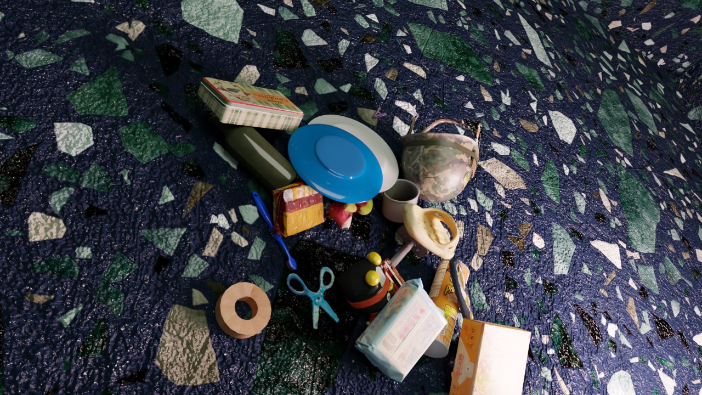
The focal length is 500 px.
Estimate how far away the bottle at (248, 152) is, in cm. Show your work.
Edges: (212, 115), (286, 186)
Actual span parallel to the image plane ≈ 20.9 cm
Span in pixels = sqrt((286 - 212)^2 + (186 - 115)^2) = 103 px
Depth = focal length * actual span / span in pixels = 500 * 20.9 / 103 = 101.5 cm
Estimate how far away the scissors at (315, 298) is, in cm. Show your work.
Edges: (325, 266), (336, 322)
Actual span parallel to the image plane ≈ 11.1 cm
Span in pixels = sqrt((336 - 325)^2 + (322 - 266)^2) = 57 px
Depth = focal length * actual span / span in pixels = 500 * 11.1 / 57 = 97.4 cm
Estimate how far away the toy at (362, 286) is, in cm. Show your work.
Edges: (342, 294), (380, 256)
Actual span parallel to the image plane ≈ 11.0 cm
Span in pixels = sqrt((380 - 342)^2 + (294 - 256)^2) = 54 px
Depth = focal length * actual span / span in pixels = 500 * 11.0 / 54 = 101.9 cm
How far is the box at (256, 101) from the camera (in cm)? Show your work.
Edges: (198, 95), (303, 116)
Actual span parallel to the image plane ≈ 22.4 cm
Span in pixels = sqrt((303 - 198)^2 + (116 - 95)^2) = 107 px
Depth = focal length * actual span / span in pixels = 500 * 22.4 / 107 = 104.7 cm
